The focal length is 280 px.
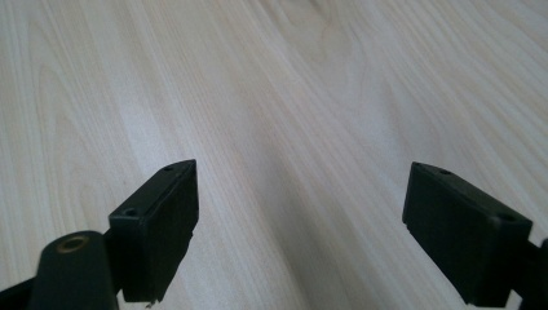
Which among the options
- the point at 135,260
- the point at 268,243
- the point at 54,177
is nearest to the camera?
the point at 135,260

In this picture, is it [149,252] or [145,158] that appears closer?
[149,252]

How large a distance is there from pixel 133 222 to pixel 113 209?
0.117 metres

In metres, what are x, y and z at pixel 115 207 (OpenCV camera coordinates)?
(-0.091, 0.030, 0.162)

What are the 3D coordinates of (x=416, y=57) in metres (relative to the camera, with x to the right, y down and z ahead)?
(0.086, -0.058, 0.167)

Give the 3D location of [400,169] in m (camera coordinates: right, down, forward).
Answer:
(0.069, 0.008, 0.152)

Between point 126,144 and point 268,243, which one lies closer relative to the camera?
point 268,243

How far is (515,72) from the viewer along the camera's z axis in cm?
15.9

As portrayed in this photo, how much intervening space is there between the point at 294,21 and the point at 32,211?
198 mm

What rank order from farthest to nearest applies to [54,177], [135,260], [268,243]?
[54,177]
[268,243]
[135,260]

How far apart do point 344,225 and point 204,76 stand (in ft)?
0.400

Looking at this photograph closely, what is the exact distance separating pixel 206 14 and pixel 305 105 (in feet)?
0.310

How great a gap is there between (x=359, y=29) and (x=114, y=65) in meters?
0.162

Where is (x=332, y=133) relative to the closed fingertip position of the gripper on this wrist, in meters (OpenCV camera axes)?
(0.025, -0.019, 0.048)

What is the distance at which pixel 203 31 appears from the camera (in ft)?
0.608

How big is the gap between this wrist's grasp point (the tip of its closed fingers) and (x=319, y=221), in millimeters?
50

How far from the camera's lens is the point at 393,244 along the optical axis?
0.471 ft

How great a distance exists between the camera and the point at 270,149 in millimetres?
162

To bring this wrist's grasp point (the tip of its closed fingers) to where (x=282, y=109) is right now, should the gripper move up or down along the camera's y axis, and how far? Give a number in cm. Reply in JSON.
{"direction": "up", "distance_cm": 3.4}

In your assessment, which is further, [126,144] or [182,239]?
[126,144]

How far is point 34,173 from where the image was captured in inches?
6.80

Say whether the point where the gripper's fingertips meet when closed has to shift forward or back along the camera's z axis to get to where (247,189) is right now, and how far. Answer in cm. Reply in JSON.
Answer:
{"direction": "forward", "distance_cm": 4.5}

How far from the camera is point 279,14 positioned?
0.183m

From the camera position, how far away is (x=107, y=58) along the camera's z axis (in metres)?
0.188

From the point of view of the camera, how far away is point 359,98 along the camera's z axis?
0.163 meters

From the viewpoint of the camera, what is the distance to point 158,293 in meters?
0.070

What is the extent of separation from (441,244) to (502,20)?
165mm
